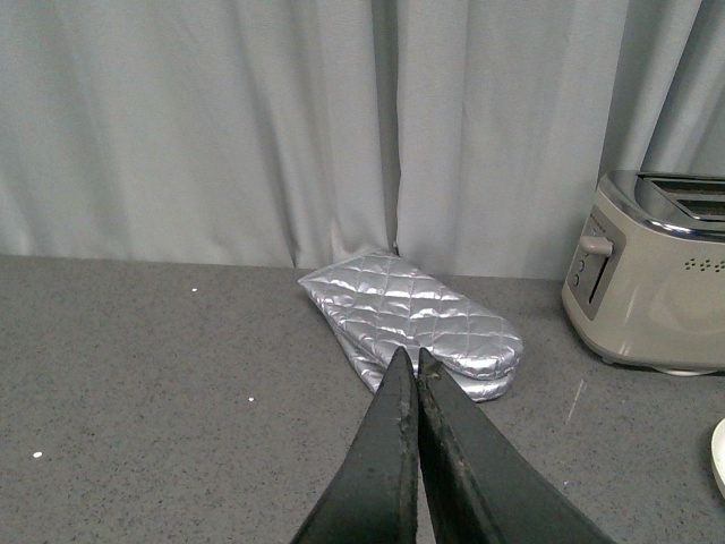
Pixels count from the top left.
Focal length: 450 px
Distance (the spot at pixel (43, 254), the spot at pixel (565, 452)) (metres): 0.764
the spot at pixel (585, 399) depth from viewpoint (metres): 0.479
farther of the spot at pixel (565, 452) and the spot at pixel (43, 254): spot at pixel (43, 254)
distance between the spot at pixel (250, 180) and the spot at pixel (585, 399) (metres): 0.487
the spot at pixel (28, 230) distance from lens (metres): 0.670
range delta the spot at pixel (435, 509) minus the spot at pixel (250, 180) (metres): -0.531
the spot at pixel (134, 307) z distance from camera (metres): 0.588
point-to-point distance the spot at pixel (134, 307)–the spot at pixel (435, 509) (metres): 0.594
